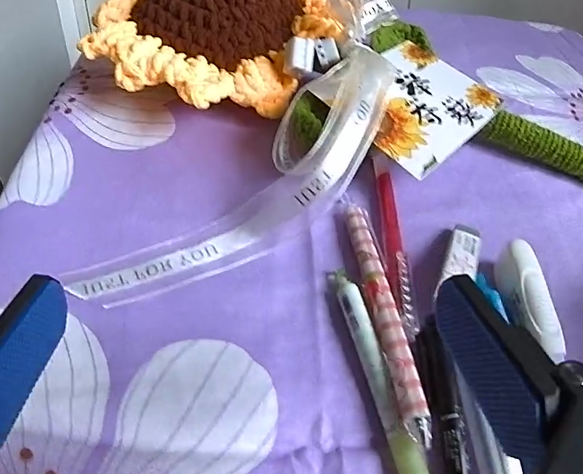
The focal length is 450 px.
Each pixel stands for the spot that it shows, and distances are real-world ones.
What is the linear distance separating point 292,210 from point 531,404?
0.16m

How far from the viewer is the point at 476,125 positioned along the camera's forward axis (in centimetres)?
25.5

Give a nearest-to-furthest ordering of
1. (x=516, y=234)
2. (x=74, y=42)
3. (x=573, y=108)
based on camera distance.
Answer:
(x=516, y=234), (x=573, y=108), (x=74, y=42)

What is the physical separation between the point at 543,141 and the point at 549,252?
3.20 inches

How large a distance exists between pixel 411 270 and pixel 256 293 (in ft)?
0.25

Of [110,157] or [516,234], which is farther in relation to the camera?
[110,157]

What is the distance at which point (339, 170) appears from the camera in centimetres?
21.3

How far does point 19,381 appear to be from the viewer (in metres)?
0.09

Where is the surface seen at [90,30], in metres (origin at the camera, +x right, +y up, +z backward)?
(-0.317, 0.316, -0.594)

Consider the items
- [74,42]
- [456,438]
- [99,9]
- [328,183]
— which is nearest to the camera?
[456,438]

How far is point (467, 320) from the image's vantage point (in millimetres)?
101

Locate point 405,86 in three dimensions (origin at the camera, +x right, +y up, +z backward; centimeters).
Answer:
(7.5, 9.5, -27.0)

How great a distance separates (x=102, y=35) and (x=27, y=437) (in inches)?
9.96

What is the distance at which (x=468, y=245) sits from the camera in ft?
0.69

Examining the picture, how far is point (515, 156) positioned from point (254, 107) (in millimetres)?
183

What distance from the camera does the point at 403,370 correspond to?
168mm

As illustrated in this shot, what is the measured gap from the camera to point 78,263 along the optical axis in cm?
20.6

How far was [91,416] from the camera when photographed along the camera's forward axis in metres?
0.16

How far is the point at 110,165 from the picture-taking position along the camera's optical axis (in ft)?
0.83

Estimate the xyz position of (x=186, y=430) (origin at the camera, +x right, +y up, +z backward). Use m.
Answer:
(-0.039, -0.077, -0.160)

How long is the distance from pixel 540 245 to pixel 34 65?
0.69 metres

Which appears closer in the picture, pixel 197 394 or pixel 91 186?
pixel 197 394

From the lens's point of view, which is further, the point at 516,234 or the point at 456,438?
the point at 516,234
